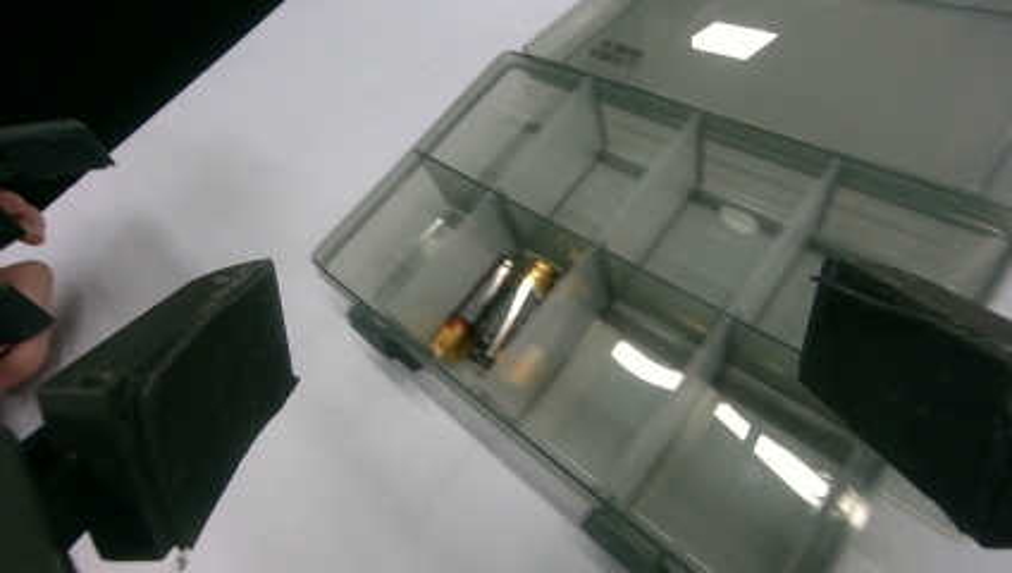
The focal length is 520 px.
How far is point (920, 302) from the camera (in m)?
0.068
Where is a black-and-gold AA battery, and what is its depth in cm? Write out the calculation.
Pixel: (521, 299)
Edges: (473, 359), (547, 266)
Apparent span = √((547 − 473)² + (359 − 266)²) = 119 px
True span ≈ 4.8 cm
Distance = focal length × true span ÷ apparent span = 520 × 4.8 ÷ 119 = 21.0 cm
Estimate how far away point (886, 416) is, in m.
0.075
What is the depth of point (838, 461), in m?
0.157
